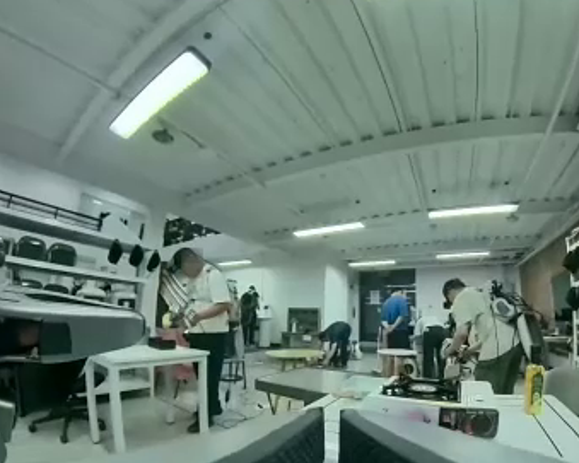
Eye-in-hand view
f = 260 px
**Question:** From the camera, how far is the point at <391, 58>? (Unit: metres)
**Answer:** 1.77 m

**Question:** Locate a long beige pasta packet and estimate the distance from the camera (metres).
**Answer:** not visible

